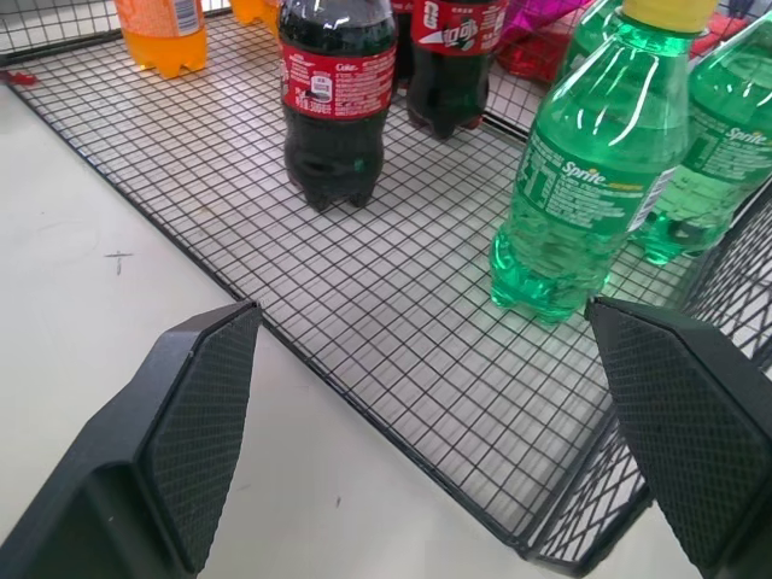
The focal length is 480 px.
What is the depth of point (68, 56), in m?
0.388
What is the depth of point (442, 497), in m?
0.196
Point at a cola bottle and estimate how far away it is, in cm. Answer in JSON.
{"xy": [339, 42], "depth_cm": 22.4}
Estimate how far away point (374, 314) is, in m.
0.253
